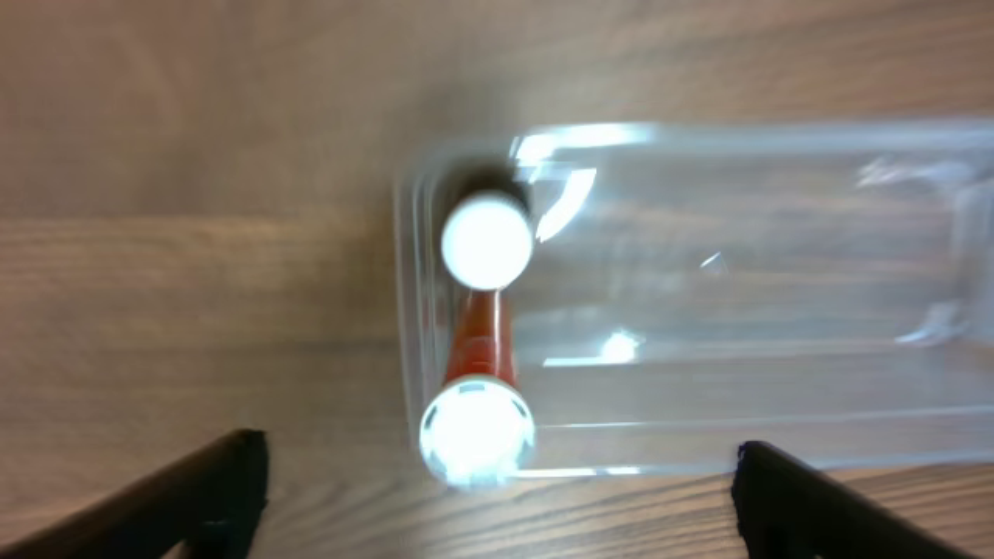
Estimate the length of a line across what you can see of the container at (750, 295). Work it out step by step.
Real span: about 20.4 cm
Opposite edges: (694, 128), (697, 471)
Span in the image = sqrt((697 - 694)^2 + (471 - 128)^2) = 343 px
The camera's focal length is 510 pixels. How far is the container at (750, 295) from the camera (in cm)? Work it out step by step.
Depth = focal length * real span / span in the image = 510 * 20.4 / 343 = 30.3 cm
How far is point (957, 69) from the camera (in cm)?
26.9
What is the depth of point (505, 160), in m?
0.27
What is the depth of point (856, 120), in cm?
27.2
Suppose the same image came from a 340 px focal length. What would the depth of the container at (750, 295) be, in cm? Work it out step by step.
Depth = focal length * real span / span in the image = 340 * 20.4 / 343 = 20.2 cm
